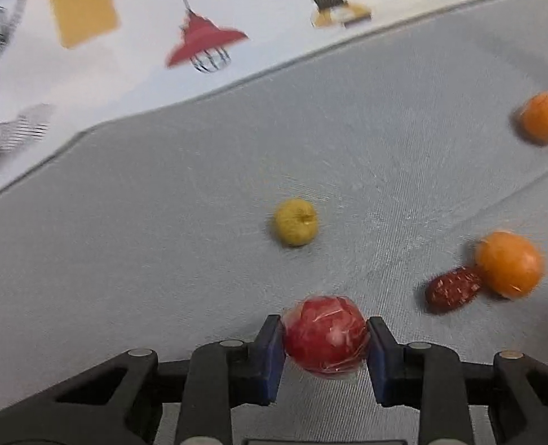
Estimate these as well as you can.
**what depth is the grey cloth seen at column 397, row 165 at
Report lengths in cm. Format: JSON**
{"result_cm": 27.2}

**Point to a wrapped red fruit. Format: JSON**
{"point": [326, 336]}

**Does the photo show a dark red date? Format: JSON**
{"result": true}

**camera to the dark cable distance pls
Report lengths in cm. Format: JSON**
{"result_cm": null}

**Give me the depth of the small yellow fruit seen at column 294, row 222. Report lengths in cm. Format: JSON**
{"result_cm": 23.8}

